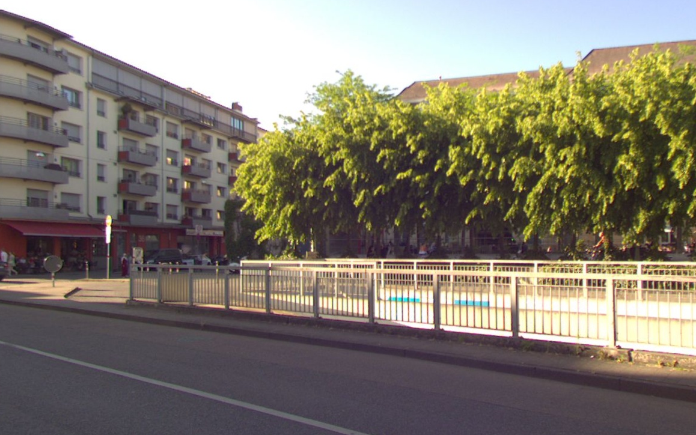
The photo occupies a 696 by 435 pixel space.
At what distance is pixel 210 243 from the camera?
7049cm

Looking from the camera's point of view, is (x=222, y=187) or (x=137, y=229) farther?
(x=222, y=187)

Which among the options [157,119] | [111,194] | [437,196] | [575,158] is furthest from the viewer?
[157,119]

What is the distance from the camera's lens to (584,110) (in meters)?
19.2

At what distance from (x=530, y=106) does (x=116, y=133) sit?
43503mm

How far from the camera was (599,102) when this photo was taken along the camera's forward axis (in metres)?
20.3

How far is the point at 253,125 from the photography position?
3159 inches

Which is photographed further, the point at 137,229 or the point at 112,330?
the point at 137,229

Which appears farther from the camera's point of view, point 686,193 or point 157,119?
point 157,119

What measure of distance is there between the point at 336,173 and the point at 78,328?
13051mm

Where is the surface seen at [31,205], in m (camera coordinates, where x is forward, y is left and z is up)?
(46.37, 24.17, 0.87)

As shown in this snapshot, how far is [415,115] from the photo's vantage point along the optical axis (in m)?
23.6

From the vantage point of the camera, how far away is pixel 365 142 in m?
24.5

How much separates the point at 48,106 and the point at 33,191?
6371 millimetres

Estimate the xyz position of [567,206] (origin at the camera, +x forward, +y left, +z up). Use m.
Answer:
(18.60, -6.86, 0.33)

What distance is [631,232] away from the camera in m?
18.1

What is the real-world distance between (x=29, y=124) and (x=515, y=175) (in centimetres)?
4035

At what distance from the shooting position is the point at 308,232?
25337 mm

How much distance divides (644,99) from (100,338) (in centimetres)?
1599

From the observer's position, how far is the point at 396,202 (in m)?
23.4

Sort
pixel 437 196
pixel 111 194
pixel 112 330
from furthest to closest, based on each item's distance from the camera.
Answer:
pixel 111 194 → pixel 437 196 → pixel 112 330

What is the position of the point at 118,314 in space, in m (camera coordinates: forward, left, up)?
(14.55, 5.53, -2.29)

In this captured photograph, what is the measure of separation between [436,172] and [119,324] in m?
13.4
